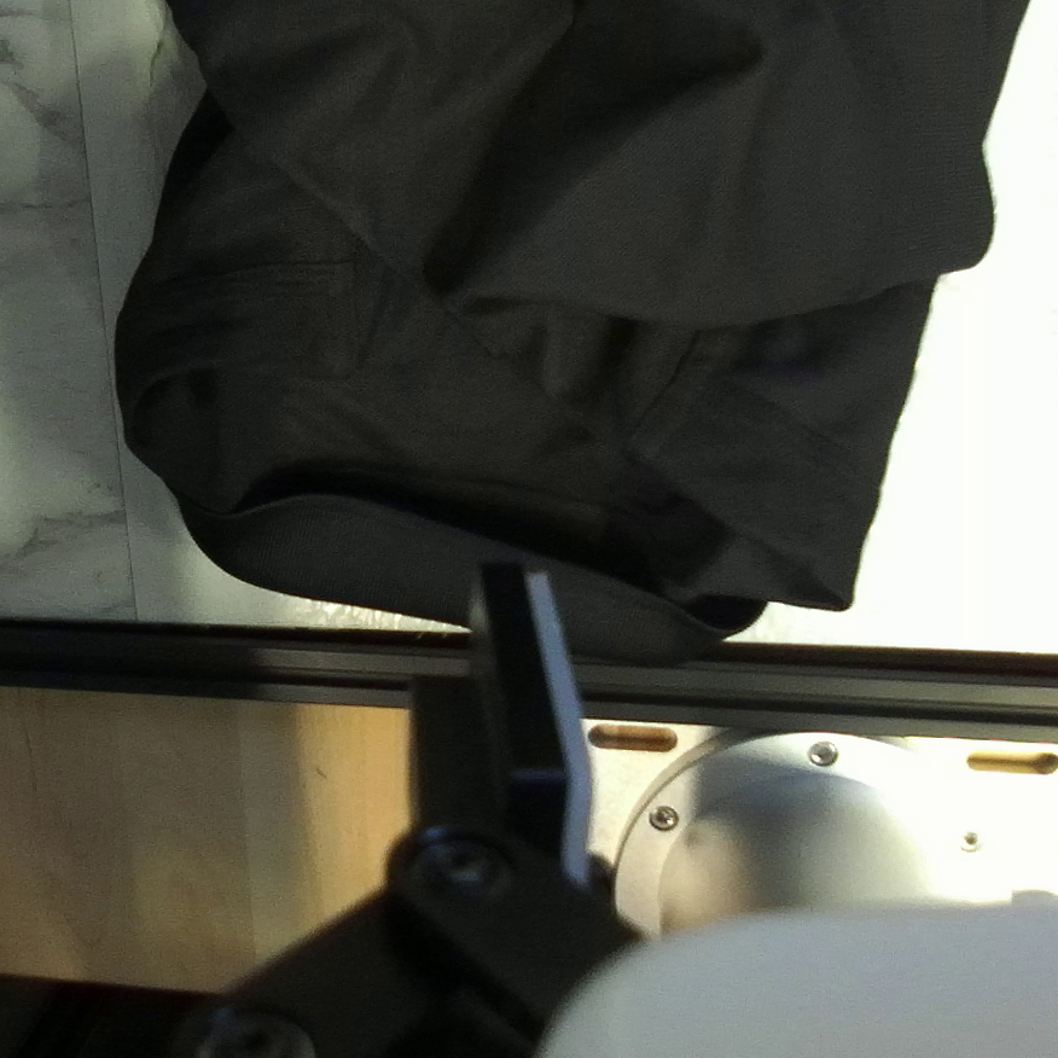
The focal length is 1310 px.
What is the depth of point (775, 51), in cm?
30.7
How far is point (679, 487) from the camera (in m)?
0.353
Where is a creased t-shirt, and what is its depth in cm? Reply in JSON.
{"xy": [579, 201], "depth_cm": 33.1}
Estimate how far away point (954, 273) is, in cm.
36.2
